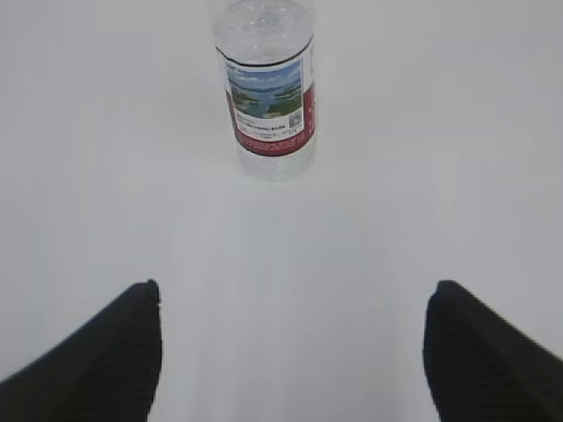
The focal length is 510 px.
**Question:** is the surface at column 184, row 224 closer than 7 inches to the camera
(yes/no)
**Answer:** No

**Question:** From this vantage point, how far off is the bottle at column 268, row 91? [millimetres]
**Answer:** Approx. 318 millimetres

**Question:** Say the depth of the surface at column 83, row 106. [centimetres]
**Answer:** Approx. 44.7 centimetres

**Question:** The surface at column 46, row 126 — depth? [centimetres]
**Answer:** Approx. 43.7 centimetres

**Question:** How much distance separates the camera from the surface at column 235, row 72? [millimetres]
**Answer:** Approx. 313 millimetres

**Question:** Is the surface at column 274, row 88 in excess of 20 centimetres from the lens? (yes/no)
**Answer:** Yes

